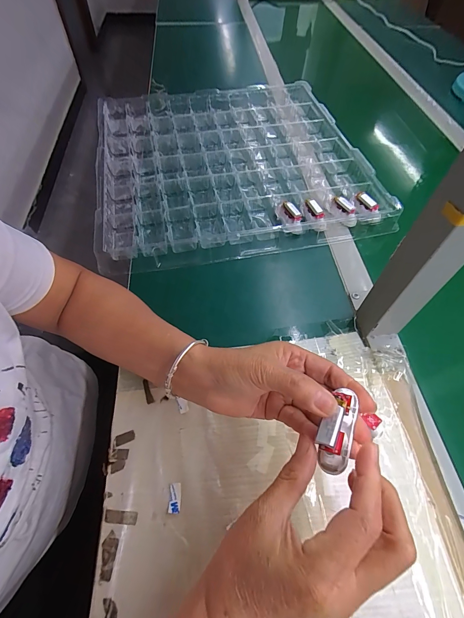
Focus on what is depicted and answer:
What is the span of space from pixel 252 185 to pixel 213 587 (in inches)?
21.04

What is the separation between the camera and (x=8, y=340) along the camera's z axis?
0.931 feet

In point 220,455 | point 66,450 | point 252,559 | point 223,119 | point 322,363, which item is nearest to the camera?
point 252,559

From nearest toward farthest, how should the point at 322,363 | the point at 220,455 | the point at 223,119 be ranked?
the point at 322,363 < the point at 220,455 < the point at 223,119

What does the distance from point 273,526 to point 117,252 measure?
0.370m

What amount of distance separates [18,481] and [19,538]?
9.5 centimetres

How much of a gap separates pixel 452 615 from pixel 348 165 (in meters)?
0.606

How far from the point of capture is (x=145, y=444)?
0.308 m

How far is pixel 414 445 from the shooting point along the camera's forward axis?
0.312m

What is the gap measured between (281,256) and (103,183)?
31.5cm

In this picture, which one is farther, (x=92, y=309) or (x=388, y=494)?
(x=92, y=309)

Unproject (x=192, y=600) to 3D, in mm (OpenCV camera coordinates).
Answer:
(-25, 190, 196)

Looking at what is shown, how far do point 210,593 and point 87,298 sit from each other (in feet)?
0.903

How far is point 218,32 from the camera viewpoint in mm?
1131

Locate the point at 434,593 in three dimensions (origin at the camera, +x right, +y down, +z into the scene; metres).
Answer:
(0.166, 0.234, 0.249)

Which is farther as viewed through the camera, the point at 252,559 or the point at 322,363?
the point at 322,363

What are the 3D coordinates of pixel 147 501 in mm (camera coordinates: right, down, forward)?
(-79, 179, 282)

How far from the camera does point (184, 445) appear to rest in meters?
0.309

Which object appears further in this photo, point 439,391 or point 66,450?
point 439,391

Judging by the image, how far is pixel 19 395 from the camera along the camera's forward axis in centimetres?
27.7

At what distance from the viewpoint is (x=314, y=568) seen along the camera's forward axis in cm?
16.4

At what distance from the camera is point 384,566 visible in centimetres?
16.8

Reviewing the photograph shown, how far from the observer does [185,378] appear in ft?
0.893
